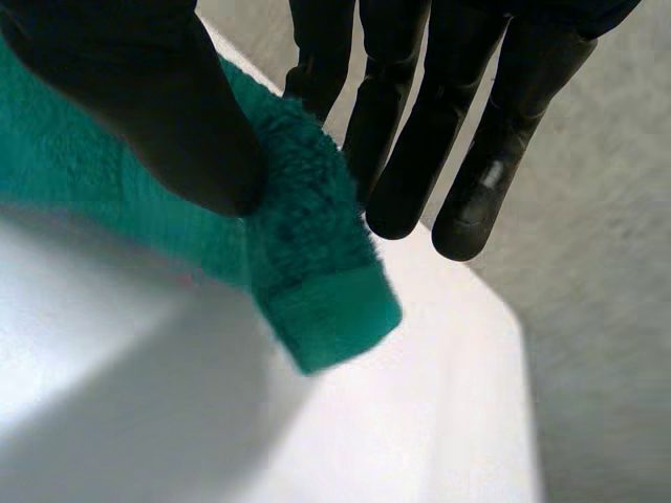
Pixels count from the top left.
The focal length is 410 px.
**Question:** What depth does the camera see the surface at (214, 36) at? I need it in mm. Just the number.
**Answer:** 707

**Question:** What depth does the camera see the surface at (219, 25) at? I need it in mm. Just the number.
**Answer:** 731

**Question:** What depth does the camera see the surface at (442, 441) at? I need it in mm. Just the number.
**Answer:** 348

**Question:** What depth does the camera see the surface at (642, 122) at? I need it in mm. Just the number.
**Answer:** 567

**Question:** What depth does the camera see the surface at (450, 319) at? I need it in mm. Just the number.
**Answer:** 523

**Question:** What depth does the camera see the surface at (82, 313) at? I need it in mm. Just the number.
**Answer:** 223

